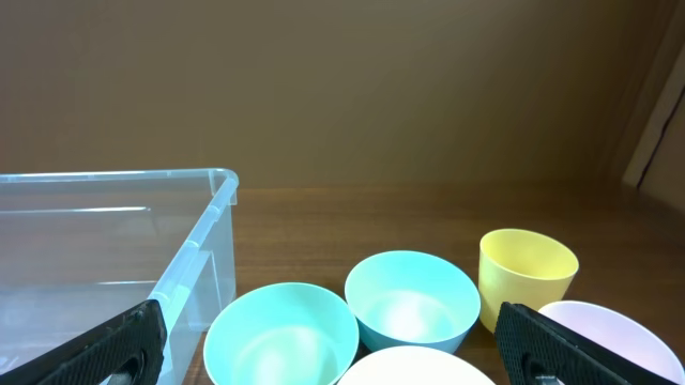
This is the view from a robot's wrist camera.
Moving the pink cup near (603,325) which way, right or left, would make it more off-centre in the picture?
right
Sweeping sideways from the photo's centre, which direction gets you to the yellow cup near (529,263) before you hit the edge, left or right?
right
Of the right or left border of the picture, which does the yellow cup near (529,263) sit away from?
left
